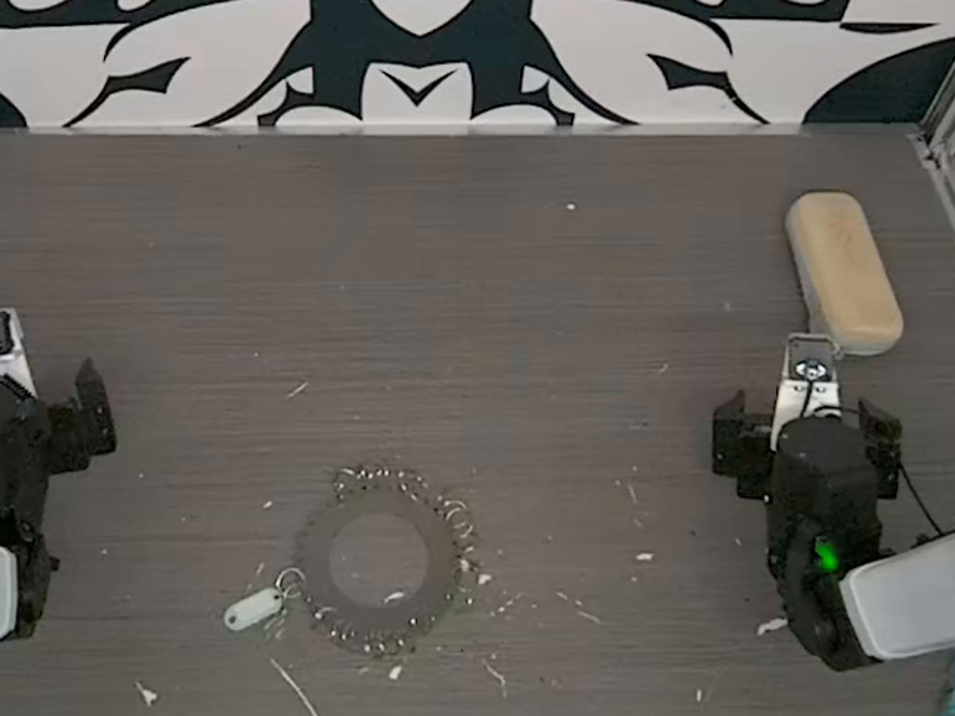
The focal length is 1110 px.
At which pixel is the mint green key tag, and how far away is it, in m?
(245, 611), 0.892 m
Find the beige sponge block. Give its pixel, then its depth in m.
(850, 295), 1.059 m
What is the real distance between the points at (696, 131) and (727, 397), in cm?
41.1
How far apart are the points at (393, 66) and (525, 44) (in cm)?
14.4
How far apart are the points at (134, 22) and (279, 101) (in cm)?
18.1
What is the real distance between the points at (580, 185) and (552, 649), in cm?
55.2
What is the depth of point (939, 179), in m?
1.241
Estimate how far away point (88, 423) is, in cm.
88.8
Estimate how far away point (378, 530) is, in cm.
93.7
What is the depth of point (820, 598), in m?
0.730
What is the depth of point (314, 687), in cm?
85.6
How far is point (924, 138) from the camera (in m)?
1.262
